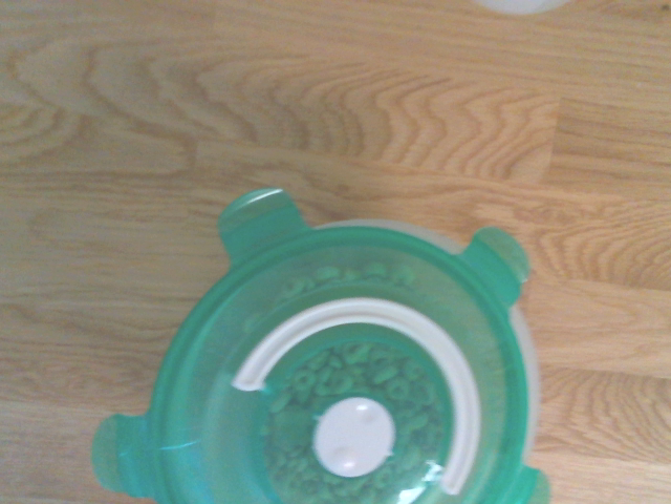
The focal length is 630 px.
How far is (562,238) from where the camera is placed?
365 millimetres

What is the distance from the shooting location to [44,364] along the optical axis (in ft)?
1.092

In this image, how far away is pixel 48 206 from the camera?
1.084ft

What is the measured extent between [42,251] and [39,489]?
0.125 metres

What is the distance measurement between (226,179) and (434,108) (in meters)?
0.121

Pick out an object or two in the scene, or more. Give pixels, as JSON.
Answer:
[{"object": "round green lid", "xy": [351, 377]}]

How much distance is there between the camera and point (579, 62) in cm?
36.3

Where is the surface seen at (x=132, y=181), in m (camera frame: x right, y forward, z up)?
(-0.107, 0.335, 0.034)

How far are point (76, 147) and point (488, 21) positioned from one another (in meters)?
0.232

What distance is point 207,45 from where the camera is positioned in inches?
13.26

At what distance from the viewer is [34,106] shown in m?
0.328

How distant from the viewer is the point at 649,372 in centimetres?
37.0

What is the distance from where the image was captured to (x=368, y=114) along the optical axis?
1.143ft

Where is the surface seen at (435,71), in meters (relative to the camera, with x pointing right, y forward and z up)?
(0.054, 0.353, 0.097)

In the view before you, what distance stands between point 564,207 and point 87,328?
270 mm
